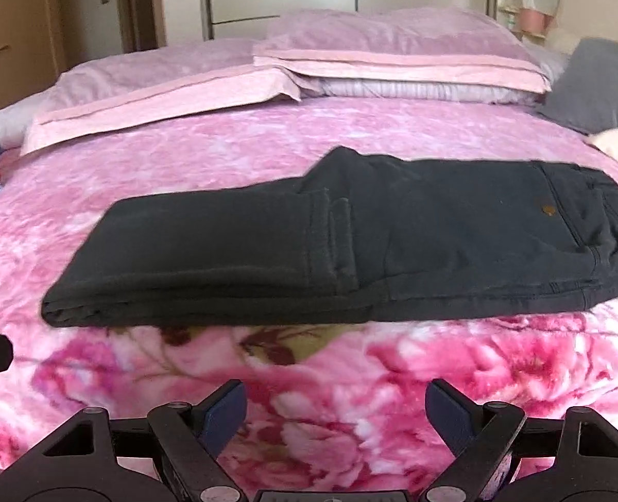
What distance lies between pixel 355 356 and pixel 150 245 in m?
0.194

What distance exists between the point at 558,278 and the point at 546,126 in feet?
2.302

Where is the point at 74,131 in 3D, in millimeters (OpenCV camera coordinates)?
(-574, -307, 787)

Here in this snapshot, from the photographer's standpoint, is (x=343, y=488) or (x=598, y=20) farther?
(x=598, y=20)

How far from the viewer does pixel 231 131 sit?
2.372 ft

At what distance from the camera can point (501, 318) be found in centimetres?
25.0

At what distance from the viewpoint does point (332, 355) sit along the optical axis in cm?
23.4

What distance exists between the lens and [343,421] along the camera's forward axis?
0.208 metres

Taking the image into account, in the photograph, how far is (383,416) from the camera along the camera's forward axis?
0.695 feet

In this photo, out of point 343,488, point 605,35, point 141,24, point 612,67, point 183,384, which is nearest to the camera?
point 343,488

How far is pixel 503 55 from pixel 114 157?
91.0cm

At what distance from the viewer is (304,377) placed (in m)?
0.225

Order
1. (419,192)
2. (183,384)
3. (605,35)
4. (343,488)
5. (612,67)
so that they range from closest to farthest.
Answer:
(343,488)
(183,384)
(419,192)
(612,67)
(605,35)

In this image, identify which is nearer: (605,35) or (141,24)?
(605,35)

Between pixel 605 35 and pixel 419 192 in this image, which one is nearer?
pixel 419 192

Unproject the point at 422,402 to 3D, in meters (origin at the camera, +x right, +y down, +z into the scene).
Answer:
(0.069, 0.092, 0.214)

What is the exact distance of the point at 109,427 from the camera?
0.075 meters

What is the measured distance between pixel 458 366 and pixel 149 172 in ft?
1.754

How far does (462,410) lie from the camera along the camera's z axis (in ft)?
0.297

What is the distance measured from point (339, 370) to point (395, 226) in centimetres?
13.7

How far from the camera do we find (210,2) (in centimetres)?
188.7

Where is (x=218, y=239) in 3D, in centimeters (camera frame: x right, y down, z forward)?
(-7.3, -1.0, 30.6)

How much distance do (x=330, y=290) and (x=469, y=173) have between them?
21.2 centimetres
